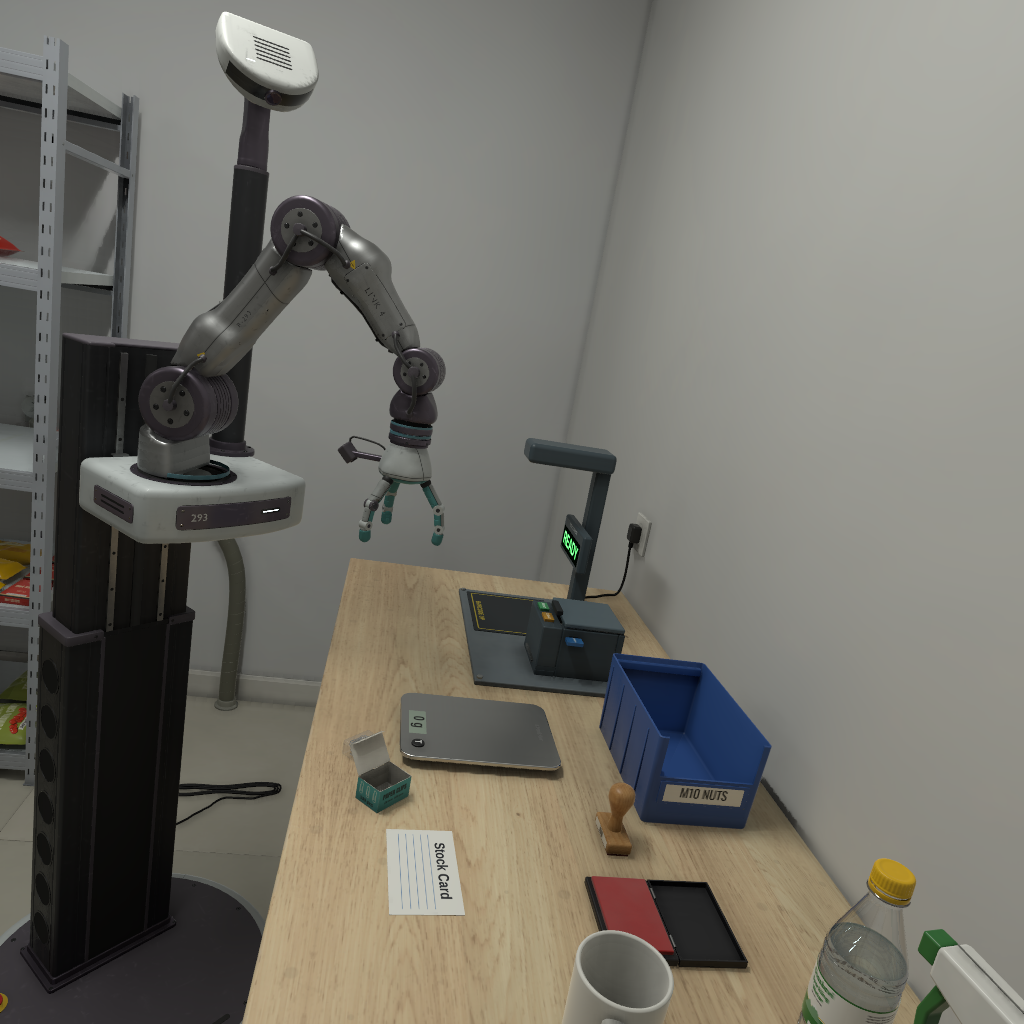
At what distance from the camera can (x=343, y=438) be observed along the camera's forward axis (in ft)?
8.431

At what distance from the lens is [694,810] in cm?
97.2

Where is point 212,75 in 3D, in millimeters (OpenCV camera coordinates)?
(-879, -1282, 2244)

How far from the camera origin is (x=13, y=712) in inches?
86.79

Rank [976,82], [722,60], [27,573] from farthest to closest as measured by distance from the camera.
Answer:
[27,573] > [722,60] > [976,82]

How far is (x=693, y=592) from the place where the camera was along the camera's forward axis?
1.446 meters

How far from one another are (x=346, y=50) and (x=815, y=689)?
2.226m

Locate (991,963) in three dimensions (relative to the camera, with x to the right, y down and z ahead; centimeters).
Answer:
(43.6, 41.1, 69.5)

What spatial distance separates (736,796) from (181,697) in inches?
37.57

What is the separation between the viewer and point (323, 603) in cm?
271.3

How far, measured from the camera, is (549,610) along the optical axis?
53.32 inches

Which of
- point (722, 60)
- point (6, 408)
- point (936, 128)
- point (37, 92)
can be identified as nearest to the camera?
point (936, 128)

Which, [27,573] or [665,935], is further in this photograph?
[27,573]

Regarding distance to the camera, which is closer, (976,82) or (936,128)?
(976,82)

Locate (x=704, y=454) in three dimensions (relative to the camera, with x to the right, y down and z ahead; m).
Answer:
(0.374, -0.112, 1.484)

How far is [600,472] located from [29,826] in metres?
1.768

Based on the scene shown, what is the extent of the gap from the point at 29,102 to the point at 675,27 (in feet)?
5.915

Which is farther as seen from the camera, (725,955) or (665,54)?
(665,54)

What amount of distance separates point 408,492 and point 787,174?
165.8 centimetres

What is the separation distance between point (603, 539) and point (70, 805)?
1.332 metres

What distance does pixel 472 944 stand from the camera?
0.734 meters

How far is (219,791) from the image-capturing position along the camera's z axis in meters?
2.247

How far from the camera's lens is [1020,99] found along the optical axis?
80.5cm
